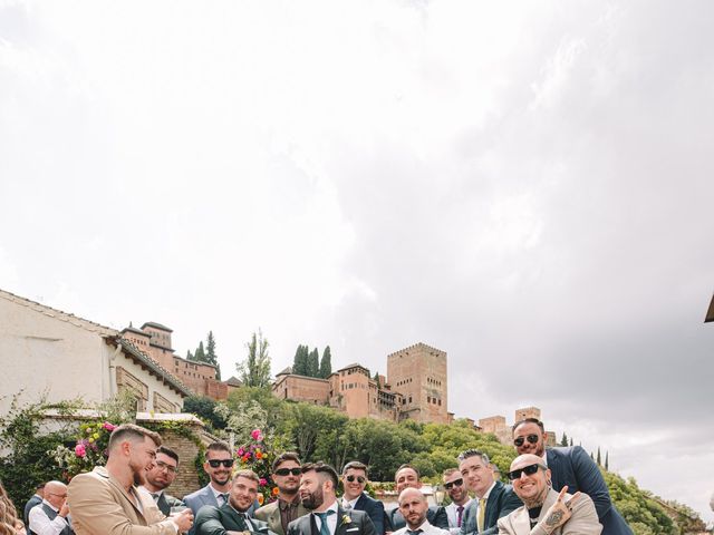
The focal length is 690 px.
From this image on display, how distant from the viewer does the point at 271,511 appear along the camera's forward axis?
260 inches

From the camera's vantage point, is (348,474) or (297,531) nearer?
(297,531)

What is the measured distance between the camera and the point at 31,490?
13852 millimetres

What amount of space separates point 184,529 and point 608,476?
62.9 meters

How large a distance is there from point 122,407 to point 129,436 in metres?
11.0

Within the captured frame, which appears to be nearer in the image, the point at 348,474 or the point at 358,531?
the point at 358,531

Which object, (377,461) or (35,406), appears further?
(377,461)

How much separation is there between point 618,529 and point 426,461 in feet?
203

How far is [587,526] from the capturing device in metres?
4.40

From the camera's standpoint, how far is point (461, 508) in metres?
7.58

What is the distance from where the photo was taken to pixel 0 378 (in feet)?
57.5

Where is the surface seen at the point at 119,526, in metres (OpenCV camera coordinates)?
(-1.33, 1.46, 3.88)

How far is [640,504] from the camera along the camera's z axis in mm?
57719

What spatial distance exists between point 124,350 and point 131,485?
1746cm

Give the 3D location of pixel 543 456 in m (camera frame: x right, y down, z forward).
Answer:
(1.47, 1.49, 5.45)

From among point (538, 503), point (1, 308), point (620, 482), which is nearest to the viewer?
point (538, 503)

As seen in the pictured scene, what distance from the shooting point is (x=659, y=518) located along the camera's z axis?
57.0 metres

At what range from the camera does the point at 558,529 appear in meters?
4.42

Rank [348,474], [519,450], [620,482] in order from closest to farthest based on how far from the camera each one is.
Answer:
[519,450]
[348,474]
[620,482]

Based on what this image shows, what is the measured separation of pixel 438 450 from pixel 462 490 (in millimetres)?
69627

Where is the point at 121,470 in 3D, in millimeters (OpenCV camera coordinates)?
(-1423, 1228, 4164)

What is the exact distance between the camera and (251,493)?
571 cm

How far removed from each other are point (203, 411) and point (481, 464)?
222 ft
